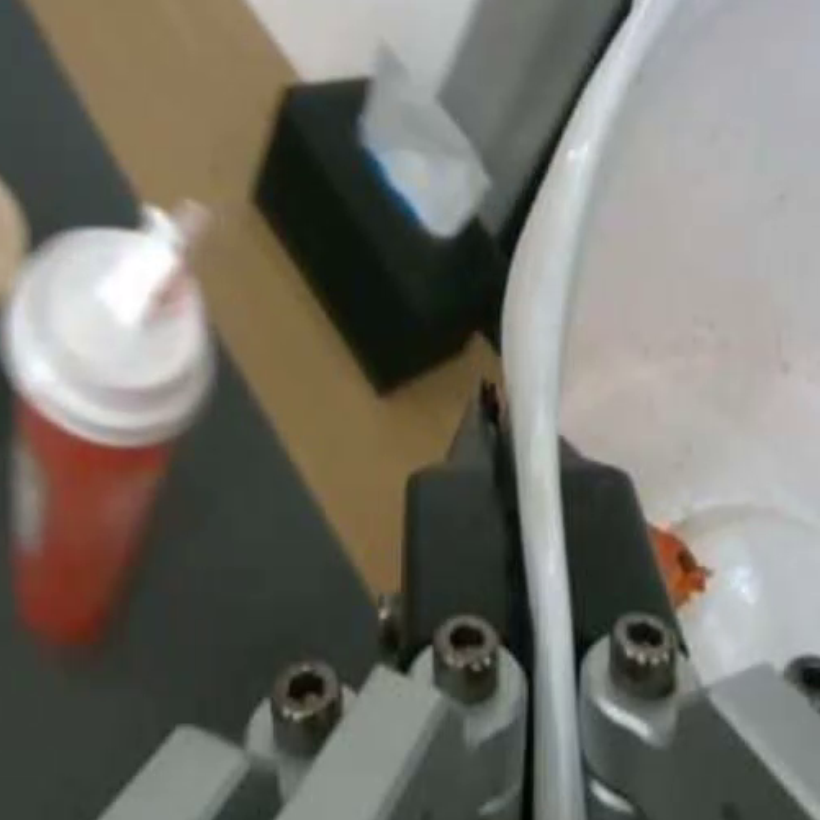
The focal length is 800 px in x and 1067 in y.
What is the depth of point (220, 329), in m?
0.642
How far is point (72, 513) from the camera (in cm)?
38.4
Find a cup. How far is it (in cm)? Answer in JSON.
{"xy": [105, 339], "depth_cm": 34.3}
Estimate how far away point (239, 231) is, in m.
0.707
